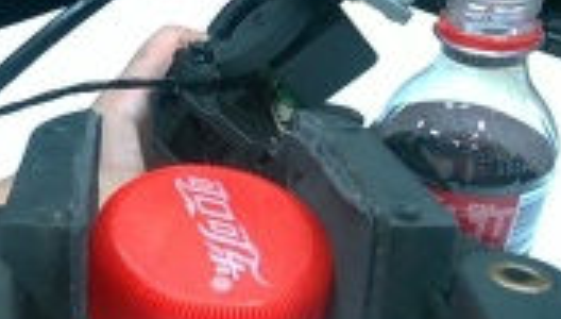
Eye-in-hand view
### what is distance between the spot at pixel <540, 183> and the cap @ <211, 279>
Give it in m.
Approximately 0.207 m.

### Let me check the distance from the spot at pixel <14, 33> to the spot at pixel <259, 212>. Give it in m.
They're about 0.504 m apart.

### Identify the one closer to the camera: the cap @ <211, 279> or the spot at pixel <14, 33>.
It's the cap @ <211, 279>.

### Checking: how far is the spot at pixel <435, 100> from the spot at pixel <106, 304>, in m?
It comes to 0.198 m.

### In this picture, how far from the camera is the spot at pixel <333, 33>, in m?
I'd say 0.211 m.

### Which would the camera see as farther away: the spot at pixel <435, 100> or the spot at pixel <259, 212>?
That's the spot at pixel <435, 100>.

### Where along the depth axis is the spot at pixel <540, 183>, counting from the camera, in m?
About 0.266 m.

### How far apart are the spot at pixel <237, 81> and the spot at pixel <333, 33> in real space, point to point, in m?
Straight line: 0.031 m.

